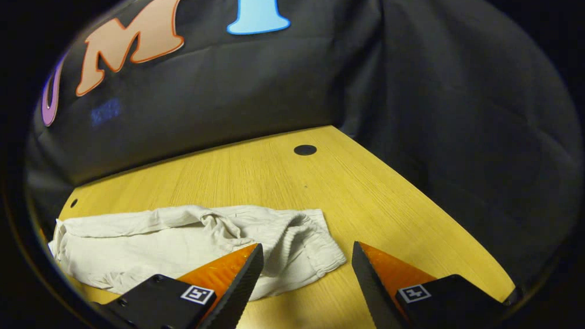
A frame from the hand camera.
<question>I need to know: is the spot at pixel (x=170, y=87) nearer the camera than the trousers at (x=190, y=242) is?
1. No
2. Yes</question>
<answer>1</answer>
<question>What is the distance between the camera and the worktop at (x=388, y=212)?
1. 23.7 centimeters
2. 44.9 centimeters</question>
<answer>1</answer>
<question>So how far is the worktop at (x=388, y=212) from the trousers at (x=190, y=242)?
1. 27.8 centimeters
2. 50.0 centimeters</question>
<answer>1</answer>
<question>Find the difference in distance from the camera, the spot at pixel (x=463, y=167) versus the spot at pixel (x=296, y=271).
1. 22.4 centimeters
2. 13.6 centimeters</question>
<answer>1</answer>
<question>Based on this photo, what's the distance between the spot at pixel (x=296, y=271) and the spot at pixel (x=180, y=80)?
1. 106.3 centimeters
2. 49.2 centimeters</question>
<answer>2</answer>
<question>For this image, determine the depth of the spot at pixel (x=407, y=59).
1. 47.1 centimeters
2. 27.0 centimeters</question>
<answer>1</answer>
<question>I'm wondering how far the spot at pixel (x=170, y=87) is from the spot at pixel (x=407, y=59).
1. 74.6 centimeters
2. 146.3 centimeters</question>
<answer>1</answer>
